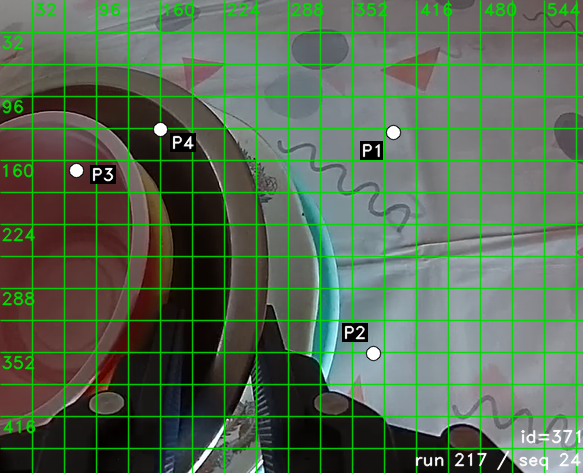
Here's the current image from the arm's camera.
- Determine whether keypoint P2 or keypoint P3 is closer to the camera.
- Keypoint P3.
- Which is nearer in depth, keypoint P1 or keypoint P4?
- Keypoint P4.
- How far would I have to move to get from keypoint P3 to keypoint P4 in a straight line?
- 3.6 centimetres.
